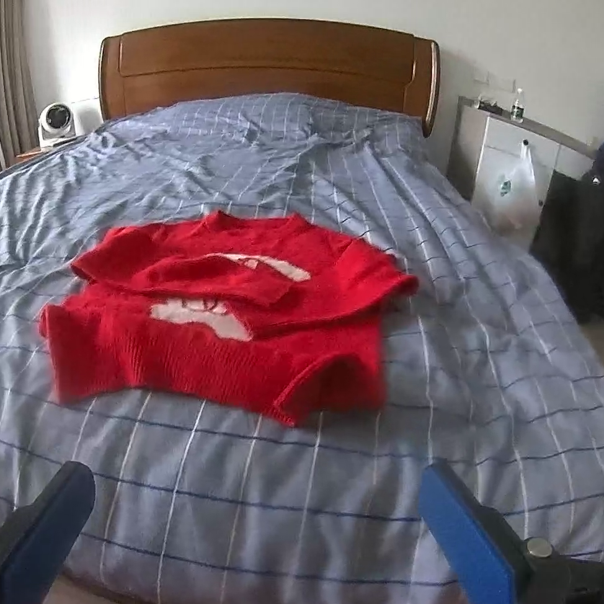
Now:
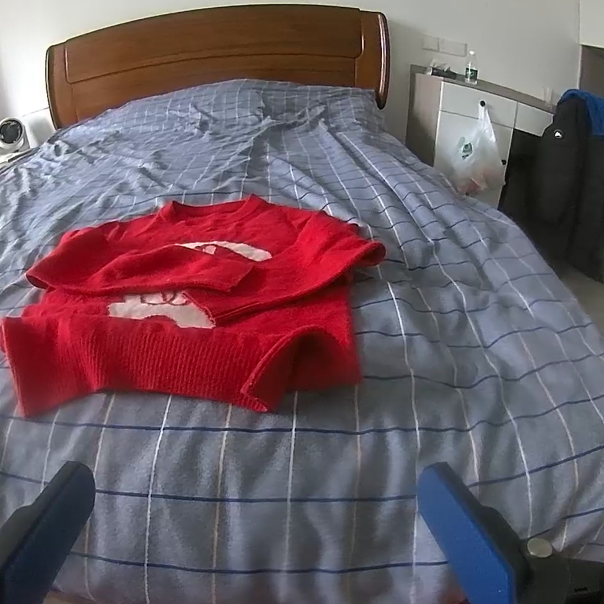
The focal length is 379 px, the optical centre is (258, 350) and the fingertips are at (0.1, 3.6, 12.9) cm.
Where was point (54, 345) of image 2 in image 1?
[95, 338]
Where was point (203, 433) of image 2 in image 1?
[232, 439]
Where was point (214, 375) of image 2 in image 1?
[248, 386]
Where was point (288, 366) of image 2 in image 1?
[318, 385]
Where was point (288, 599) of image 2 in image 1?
[292, 602]
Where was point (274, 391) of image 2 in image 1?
[303, 408]
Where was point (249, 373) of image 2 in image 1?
[282, 388]
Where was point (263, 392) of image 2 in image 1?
[293, 407]
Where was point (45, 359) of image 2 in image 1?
[85, 350]
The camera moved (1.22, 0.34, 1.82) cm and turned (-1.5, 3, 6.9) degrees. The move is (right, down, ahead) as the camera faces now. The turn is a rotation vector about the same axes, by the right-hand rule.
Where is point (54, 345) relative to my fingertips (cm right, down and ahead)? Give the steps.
Same point in image 1: (95, 338)
Lens distortion: too large to triangulate
Estimated depth ~ 28.3 cm
Right of the camera ~ -17.0 cm
Down from the camera ~ -0.4 cm
From the fingertips = (right, down, depth) - fingertips = (-17.0, -0.4, 28.3) - (0.1, 3.6, 12.9) = (-17.1, -4.0, 15.4) cm
Between the fingers? no
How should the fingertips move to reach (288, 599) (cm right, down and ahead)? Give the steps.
Same point in image 1: (292, 602)
Lens distortion: too large to triangulate
Estimated depth ~ 20.4 cm
Right of the camera ~ 1.9 cm
Down from the camera ~ 16.0 cm
From the fingertips = (right, down, depth) - fingertips = (1.9, 16.0, 20.4) - (0.1, 3.6, 12.9) = (1.8, 12.4, 7.5) cm
Between the fingers? no
